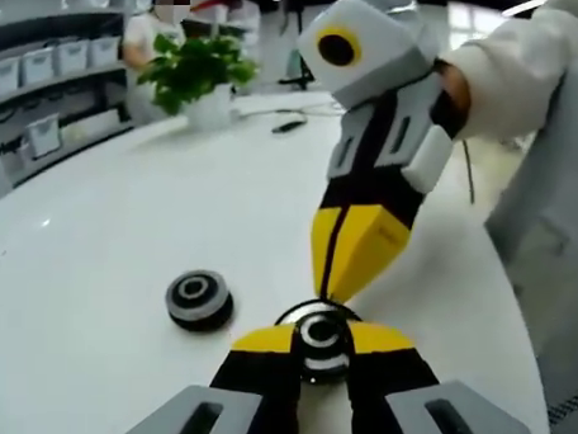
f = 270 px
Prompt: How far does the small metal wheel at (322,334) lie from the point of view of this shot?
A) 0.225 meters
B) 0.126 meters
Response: B) 0.126 meters

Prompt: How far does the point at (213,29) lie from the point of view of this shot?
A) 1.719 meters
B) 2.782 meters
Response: B) 2.782 meters

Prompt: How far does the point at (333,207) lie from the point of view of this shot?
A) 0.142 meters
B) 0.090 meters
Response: A) 0.142 meters

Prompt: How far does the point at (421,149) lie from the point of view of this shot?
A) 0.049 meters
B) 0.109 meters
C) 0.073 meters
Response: B) 0.109 meters

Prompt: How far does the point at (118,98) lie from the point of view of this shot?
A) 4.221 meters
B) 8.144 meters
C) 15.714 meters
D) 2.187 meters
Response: D) 2.187 meters

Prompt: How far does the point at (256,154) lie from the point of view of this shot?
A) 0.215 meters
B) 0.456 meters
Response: B) 0.456 meters

